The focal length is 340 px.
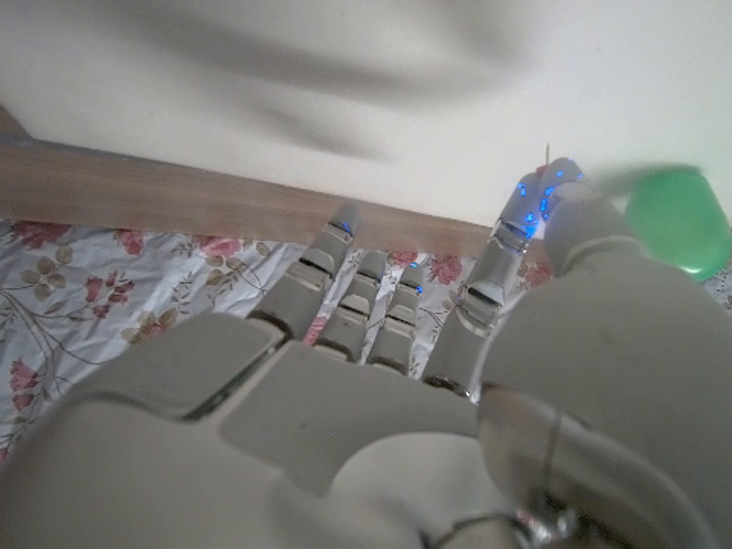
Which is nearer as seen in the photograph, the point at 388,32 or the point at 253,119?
the point at 388,32

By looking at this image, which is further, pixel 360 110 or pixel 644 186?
pixel 644 186

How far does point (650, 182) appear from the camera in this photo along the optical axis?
0.226 m

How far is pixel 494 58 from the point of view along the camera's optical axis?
14.0cm

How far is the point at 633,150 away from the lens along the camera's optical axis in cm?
19.8

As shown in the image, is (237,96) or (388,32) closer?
(388,32)

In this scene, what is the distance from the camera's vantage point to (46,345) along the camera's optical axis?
0.490 meters

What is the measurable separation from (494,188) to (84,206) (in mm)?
419

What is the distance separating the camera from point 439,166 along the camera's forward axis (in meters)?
0.238

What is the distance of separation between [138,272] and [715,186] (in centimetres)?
65.1

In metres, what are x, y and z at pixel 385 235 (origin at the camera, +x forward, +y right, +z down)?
(0.487, 0.030, -0.050)

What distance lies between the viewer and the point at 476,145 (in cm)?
20.8

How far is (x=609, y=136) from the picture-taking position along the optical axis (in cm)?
18.6

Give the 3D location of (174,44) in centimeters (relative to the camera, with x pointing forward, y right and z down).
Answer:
(15.3, -7.5, -8.5)

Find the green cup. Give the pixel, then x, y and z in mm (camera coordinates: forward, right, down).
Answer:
[680, 217], at (207, 215, -36)

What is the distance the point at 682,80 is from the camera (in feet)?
0.457

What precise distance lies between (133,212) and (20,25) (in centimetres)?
30.1

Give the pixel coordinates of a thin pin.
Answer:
(548, 157)

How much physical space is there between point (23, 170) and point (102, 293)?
0.227 metres
